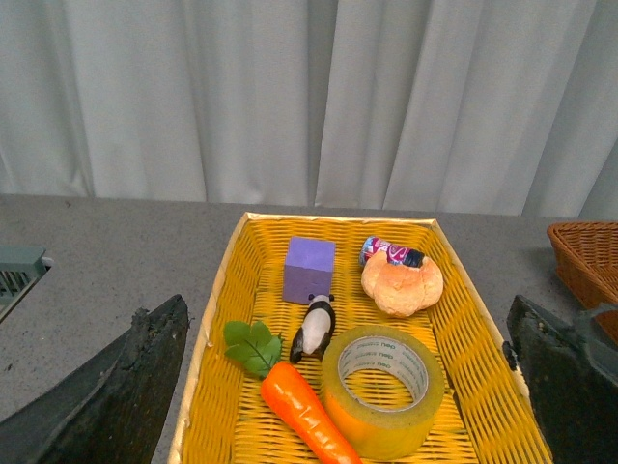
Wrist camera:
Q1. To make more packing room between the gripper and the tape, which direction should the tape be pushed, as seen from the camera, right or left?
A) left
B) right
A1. B)

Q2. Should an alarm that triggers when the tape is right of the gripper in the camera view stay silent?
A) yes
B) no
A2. B)

